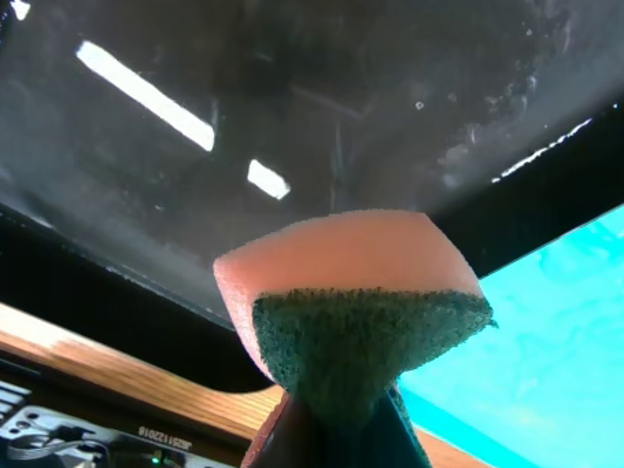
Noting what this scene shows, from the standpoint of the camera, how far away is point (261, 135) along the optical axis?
0.585 feet

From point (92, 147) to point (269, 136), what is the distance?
7.3 centimetres

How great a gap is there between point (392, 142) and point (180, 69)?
0.274ft

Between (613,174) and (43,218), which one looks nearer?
(613,174)

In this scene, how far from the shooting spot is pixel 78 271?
22.5 cm

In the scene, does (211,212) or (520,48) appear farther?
(211,212)

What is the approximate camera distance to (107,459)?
325 millimetres

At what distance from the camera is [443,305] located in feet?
0.240

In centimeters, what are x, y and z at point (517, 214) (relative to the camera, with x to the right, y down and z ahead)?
(8.3, -0.8, 17.5)

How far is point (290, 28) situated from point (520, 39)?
7.8 cm

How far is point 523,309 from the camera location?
9.83 inches

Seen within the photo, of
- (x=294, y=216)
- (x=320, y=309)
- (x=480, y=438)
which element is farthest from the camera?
(x=480, y=438)

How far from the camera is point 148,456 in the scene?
1.105 ft

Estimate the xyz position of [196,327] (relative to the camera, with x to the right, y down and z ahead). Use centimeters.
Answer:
(-6.5, 5.3, 25.5)

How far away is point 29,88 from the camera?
169 mm

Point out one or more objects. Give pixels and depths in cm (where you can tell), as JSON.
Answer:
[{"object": "black tray", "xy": [307, 103], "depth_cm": 16.8}, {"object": "sponge", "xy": [357, 279]}]

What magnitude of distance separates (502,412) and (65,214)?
0.331m

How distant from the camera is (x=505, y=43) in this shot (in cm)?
14.8
